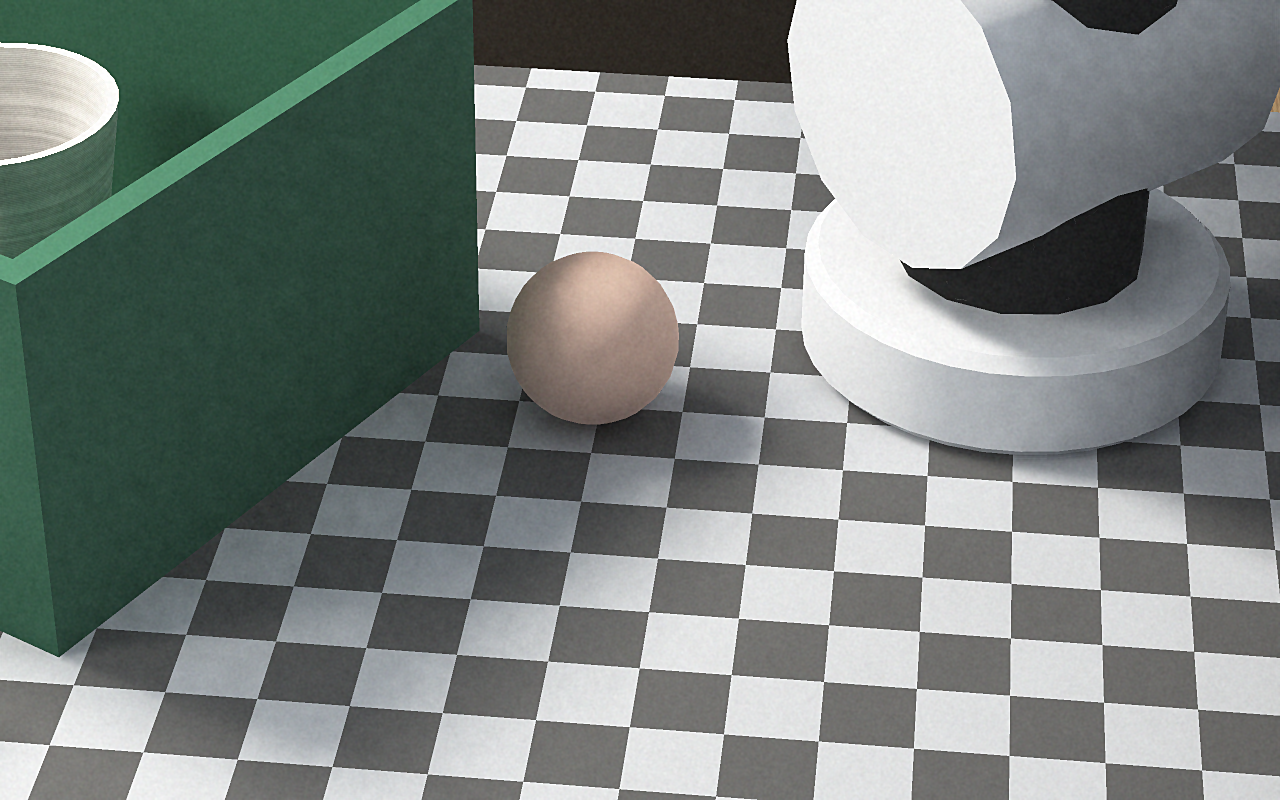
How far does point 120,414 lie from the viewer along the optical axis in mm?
854

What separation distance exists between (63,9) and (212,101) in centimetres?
6.3

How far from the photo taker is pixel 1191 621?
2.899 feet

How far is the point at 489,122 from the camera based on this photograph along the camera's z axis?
3.672 feet

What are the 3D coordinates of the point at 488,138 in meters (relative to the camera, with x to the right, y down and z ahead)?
(-0.053, -0.092, 1.110)

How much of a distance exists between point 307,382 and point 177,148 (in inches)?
5.42

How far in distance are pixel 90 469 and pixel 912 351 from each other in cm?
24.8

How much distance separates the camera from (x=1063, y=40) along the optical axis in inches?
34.96

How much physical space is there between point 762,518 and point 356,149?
15.9cm

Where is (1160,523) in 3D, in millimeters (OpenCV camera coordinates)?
(152, 36, 922)

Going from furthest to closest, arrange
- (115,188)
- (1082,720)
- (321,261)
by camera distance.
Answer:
(115,188)
(321,261)
(1082,720)

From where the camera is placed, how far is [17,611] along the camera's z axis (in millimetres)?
865

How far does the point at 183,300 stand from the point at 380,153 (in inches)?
3.55

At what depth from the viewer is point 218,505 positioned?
0.909m

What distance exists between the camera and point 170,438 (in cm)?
87.8

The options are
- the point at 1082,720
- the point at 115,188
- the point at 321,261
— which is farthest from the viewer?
the point at 115,188

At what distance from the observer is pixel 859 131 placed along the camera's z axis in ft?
3.073

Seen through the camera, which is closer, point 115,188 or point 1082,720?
point 1082,720

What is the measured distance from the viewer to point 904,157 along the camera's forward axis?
92.3 centimetres

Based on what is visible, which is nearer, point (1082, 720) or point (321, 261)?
point (1082, 720)

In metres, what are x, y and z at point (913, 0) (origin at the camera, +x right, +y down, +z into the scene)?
(0.078, -0.113, 0.895)

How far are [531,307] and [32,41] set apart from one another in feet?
0.721
